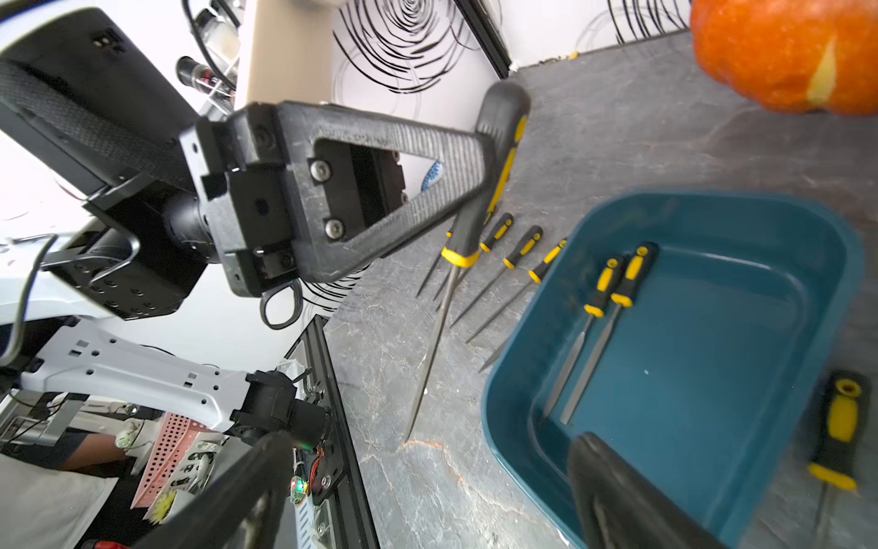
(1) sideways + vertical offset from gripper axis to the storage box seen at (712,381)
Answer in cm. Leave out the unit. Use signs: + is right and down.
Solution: 20.3, 7.7
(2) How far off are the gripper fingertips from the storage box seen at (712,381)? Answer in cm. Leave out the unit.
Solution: 24.2
